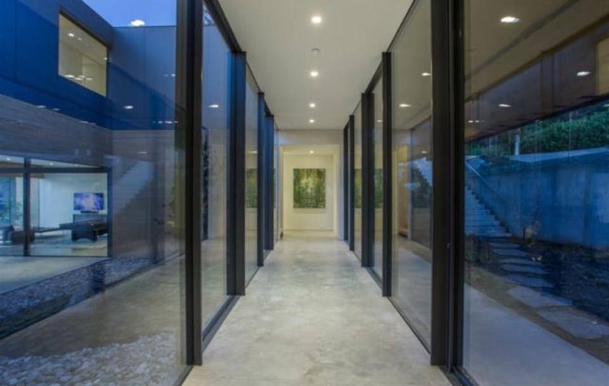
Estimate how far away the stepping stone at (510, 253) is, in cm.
217.4
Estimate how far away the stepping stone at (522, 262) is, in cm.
207.8
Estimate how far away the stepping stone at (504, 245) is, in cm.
226.7
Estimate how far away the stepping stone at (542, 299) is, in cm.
202.7
